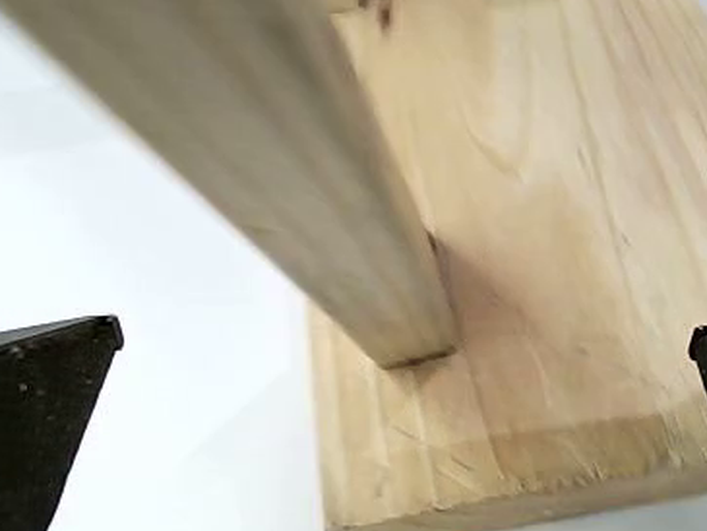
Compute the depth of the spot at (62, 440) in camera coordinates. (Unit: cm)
That's 9 cm.
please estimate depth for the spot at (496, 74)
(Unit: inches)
Depth: 7 in.
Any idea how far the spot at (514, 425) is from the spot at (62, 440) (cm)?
I get 8 cm.
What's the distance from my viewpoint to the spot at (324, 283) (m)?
About 0.09 m.
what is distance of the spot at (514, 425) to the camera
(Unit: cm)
About 12 cm from the camera.
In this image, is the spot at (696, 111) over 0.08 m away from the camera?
Yes
